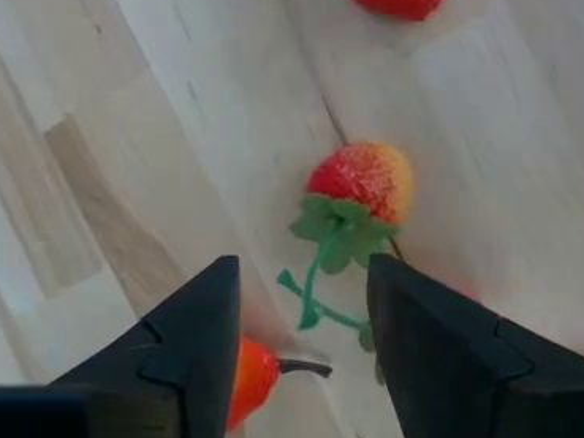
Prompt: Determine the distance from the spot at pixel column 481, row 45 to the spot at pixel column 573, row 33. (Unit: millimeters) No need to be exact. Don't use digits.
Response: Twenty millimetres

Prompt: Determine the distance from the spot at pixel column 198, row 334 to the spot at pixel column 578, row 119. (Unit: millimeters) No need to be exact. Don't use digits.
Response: One hundred seven millimetres

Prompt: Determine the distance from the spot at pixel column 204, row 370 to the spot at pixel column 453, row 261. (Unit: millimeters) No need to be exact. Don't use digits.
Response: Ninety millimetres

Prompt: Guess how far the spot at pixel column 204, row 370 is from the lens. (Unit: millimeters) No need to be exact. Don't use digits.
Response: Sixty-eight millimetres

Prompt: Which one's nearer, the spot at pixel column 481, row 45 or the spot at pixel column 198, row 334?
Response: The spot at pixel column 198, row 334

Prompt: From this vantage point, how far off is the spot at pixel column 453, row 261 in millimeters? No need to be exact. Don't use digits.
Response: One hundred thirty-nine millimetres

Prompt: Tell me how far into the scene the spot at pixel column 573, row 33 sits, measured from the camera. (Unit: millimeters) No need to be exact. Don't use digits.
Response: One hundred twenty-three millimetres

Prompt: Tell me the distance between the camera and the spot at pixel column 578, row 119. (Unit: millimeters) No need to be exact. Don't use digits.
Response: One hundred twenty-six millimetres

